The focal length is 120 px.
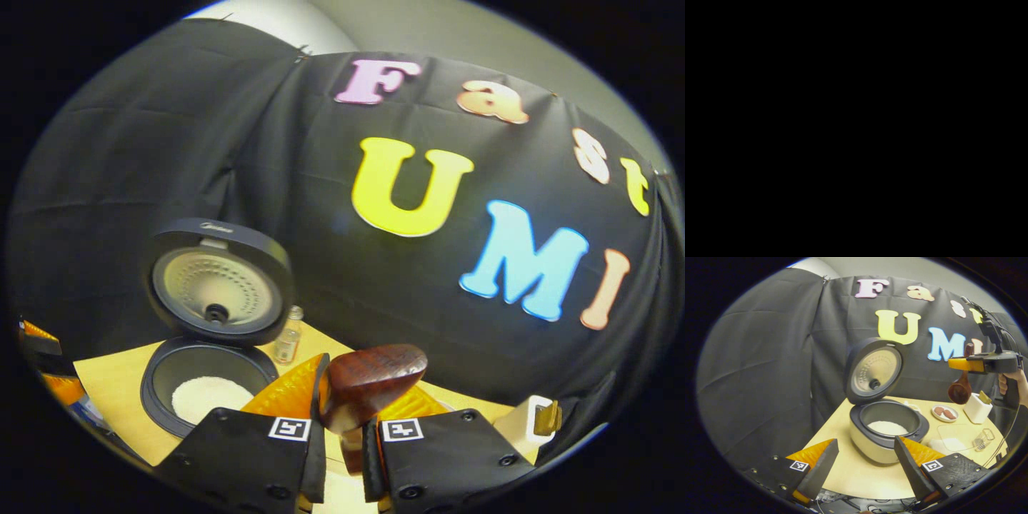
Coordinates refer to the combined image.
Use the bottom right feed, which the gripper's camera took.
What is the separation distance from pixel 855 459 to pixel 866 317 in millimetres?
1034

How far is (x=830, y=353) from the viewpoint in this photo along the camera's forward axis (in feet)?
3.016

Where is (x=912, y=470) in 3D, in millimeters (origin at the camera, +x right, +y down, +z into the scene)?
(44, 81, 61)

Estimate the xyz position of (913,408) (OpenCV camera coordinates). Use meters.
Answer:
(0.404, 0.184, 0.717)

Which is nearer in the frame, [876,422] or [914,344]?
[876,422]

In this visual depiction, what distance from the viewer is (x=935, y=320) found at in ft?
2.082

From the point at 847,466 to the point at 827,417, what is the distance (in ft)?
2.921

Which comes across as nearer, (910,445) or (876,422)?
(910,445)

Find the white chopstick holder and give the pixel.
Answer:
(976, 408)

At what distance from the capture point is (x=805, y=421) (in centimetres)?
90.0

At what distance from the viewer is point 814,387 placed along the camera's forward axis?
3.455 ft

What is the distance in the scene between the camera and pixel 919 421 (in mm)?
332

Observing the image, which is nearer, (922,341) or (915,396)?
(922,341)

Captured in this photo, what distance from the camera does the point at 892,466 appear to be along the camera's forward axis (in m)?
0.300

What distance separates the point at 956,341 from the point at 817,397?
4.775 ft

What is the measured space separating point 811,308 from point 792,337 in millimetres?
384

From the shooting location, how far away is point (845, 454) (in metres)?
0.369

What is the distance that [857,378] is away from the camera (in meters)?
0.381
